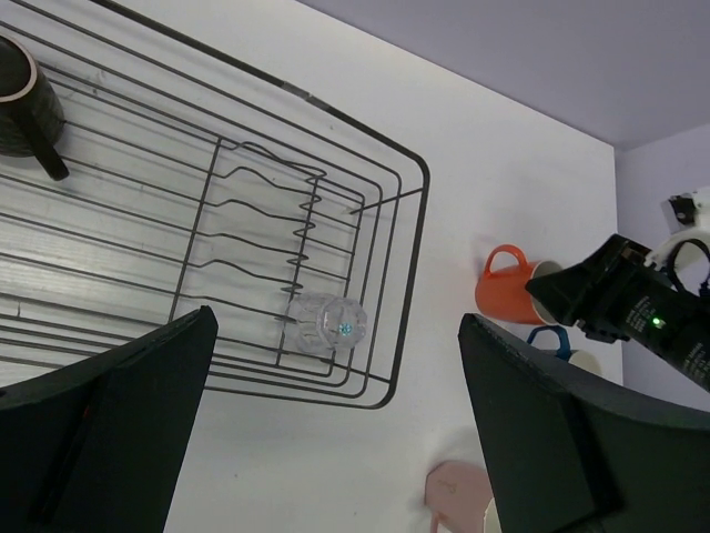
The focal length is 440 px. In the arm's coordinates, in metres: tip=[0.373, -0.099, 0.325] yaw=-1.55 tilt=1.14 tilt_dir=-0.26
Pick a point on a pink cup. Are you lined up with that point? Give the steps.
Pink cup: at (462, 500)
Going straight down, the gripper lands at: (180, 335)
Gap right in the image ≈ 0.289 m
Gap up in the image ≈ -0.172 m
Image right, in the arm's axes = (cos(yaw), sin(yaw)) = (cos(-1.55), sin(-1.55)) = (0.021, -1.000)
Image up, in the arm's axes = (-sin(yaw), cos(yaw)) = (1.000, 0.021)
Move = gap right * image right + gap up * image up = 0.289 * (0.021, -1.000) + (-0.172) * (1.000, 0.021) = (-0.166, -0.293) m
New position = tip + move = (0.373, -0.099) + (-0.166, -0.293) = (0.207, -0.392) m
Distance to move = sqrt((-0.166)^2 + (-0.293)^2) = 0.337 m
Lined up (within 0.02 m)? 0.337 >= 0.02, so no
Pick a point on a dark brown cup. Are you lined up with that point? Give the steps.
Dark brown cup: at (21, 108)
Going straight down, the gripper lands at: (180, 335)
Gap right in the image ≈ -0.130 m
Gap up in the image ≈ 0.148 m
Image right, in the arm's axes = (cos(yaw), sin(yaw)) = (cos(-1.55), sin(-1.55)) = (0.021, -1.000)
Image up, in the arm's axes = (-sin(yaw), cos(yaw)) = (1.000, 0.021)
Move = gap right * image right + gap up * image up = -0.130 * (0.021, -1.000) + 0.148 * (1.000, 0.021) = (0.145, 0.133) m
New position = tip + move = (0.373, -0.099) + (0.145, 0.133) = (0.518, 0.034) m
Distance to move = sqrt(0.145^2 + 0.133^2) = 0.197 m
Lined up (within 0.02 m)? 0.197 >= 0.02, so no
